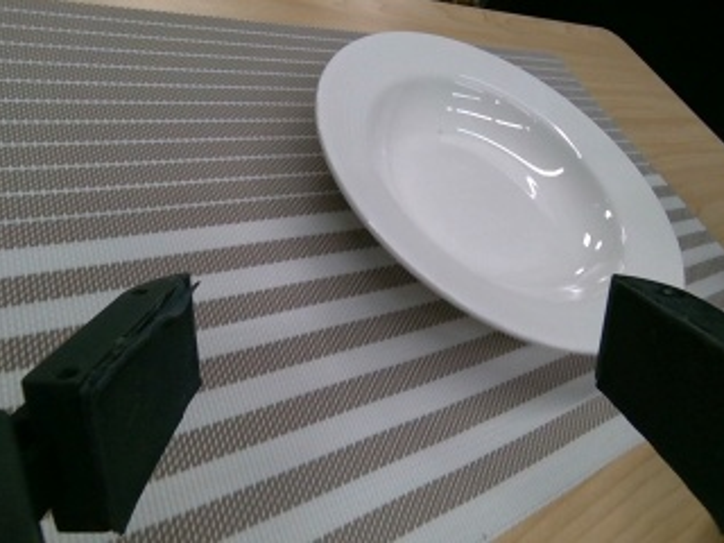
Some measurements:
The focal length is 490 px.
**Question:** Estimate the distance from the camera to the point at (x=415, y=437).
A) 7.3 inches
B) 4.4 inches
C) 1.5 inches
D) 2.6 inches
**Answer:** A) 7.3 inches

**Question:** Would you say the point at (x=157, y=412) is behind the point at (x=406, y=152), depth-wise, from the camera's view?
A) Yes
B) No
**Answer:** B) No

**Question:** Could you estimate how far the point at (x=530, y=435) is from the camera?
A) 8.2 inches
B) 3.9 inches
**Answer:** A) 8.2 inches

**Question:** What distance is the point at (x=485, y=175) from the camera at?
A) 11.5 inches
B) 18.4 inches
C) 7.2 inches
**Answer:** A) 11.5 inches

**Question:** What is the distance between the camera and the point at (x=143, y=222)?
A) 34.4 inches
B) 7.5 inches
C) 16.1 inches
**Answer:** B) 7.5 inches

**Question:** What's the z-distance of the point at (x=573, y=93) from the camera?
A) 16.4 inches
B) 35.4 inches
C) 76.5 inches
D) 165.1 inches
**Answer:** A) 16.4 inches

